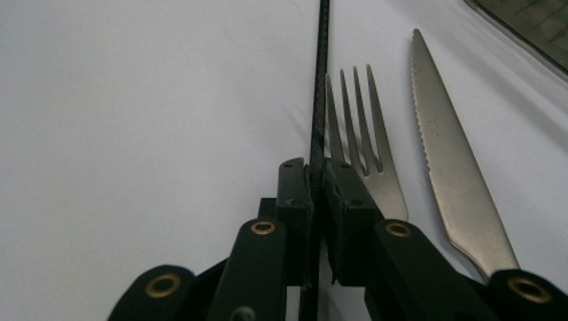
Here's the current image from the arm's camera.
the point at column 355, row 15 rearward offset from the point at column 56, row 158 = 1.0 inches
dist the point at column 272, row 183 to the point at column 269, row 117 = 1.2 inches
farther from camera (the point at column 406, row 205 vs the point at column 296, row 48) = the point at column 296, row 48
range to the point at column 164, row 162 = 4.5 inches
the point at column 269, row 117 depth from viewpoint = 4.8 inches
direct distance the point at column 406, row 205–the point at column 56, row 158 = 5.4 inches
